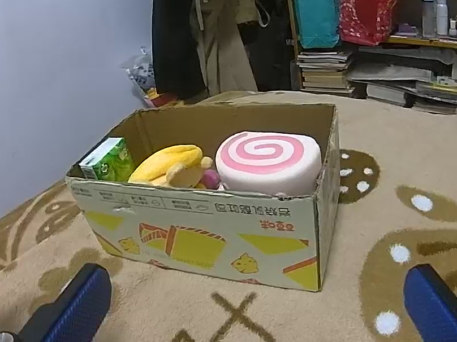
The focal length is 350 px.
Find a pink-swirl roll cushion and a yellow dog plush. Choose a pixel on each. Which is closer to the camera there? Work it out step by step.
Pink-swirl roll cushion: at (273, 165), depth ≈ 24.2 cm
Yellow dog plush: at (179, 167), depth ≈ 29.5 cm
Depths: 24.2 < 29.5
Closer: pink-swirl roll cushion
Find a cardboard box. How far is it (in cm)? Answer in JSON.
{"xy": [238, 236], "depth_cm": 27.3}
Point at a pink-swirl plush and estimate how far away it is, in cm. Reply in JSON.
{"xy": [245, 152], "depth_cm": 26.1}
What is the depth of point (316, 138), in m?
0.362
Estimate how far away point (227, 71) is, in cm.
133.9
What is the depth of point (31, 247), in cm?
40.7
